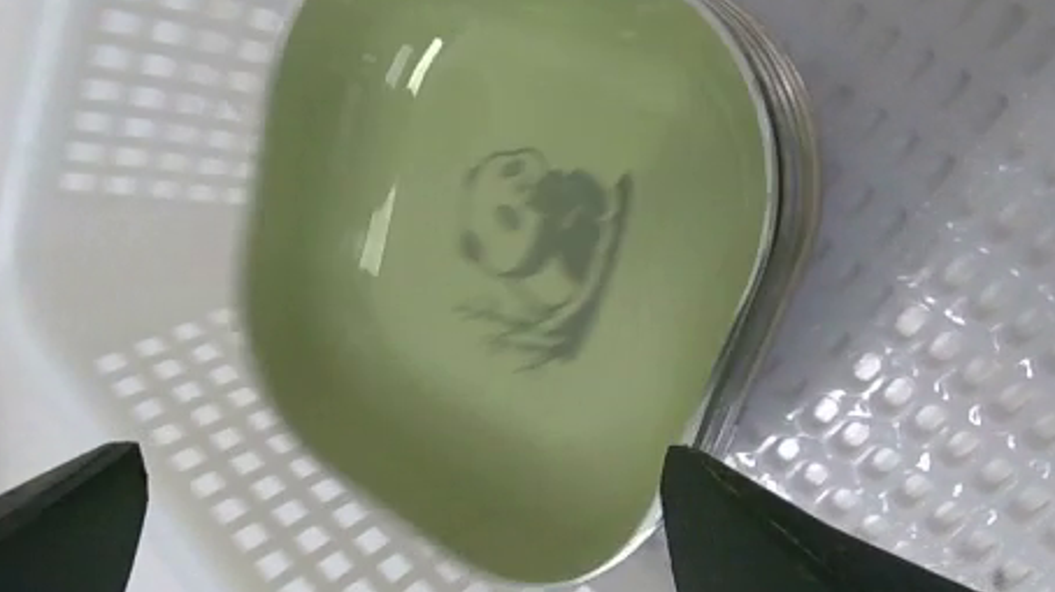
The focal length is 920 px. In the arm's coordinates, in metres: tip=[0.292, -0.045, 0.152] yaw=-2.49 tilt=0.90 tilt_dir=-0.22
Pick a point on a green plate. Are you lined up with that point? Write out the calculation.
Green plate: at (514, 221)
Where the gripper would land if it went straight down: (682, 353)
Offset right in the picture ≈ -0.053 m
Offset up in the picture ≈ 0.030 m
Picture right, in the arm's axes = (cos(yaw), sin(yaw)) = (cos(-2.49), sin(-2.49)) = (-0.795, -0.606)
Picture up, in the arm's axes = (-sin(yaw), cos(yaw)) = (0.606, -0.795)
Move = offset right * picture right + offset up * picture up = -0.053 * (-0.795, -0.606) + 0.030 * (0.606, -0.795) = (0.060, 0.008) m
Target = tip + move = (0.292, -0.045) + (0.060, 0.008) = (0.352, -0.037) m
Distance to move = sqrt(0.060^2 + 0.008^2) = 0.061 m
Lined up (within 0.02 m)? 0.061 >= 0.02, so no
